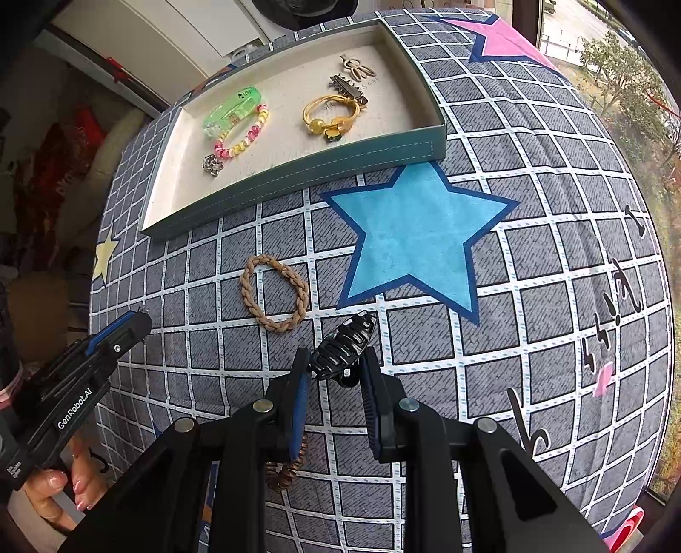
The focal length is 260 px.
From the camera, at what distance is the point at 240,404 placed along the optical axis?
178mm

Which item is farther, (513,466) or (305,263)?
(305,263)

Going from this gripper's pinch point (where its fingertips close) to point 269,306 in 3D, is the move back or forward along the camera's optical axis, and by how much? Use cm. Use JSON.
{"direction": "forward", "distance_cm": 5.4}

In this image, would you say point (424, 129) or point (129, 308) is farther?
point (129, 308)

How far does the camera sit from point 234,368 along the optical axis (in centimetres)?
18.4

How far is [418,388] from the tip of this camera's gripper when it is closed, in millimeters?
54

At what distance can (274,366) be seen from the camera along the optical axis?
0.569 ft

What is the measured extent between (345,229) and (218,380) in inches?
5.98

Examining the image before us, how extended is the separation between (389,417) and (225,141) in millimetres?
291

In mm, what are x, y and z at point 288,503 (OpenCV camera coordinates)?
(-35, 166, 152)

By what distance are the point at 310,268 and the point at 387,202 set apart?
0.069m

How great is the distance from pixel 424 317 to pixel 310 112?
0.193m

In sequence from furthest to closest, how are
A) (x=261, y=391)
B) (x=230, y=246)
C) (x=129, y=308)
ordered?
(x=129, y=308)
(x=230, y=246)
(x=261, y=391)

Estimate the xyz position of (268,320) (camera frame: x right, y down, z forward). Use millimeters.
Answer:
(-45, 21, 176)

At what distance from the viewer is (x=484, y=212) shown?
0.470ft

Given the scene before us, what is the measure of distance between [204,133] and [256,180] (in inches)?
7.21

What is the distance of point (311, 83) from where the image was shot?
21.0cm

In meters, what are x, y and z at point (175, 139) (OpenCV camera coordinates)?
(-0.206, -0.196, 0.253)

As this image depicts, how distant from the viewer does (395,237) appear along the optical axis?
0.527 feet

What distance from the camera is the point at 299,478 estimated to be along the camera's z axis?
0.503 feet

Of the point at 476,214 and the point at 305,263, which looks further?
the point at 305,263

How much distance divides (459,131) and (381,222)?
10.2cm

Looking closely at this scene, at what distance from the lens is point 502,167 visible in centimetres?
14.2

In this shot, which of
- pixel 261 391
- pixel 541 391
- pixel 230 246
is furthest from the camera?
pixel 230 246

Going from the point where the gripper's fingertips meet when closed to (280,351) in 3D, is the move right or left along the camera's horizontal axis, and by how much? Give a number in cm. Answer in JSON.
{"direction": "left", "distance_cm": 3.8}

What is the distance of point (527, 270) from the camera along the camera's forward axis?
0.422 feet

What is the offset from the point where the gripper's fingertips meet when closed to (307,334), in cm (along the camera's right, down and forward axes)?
(-1.8, -0.7, 4.1)
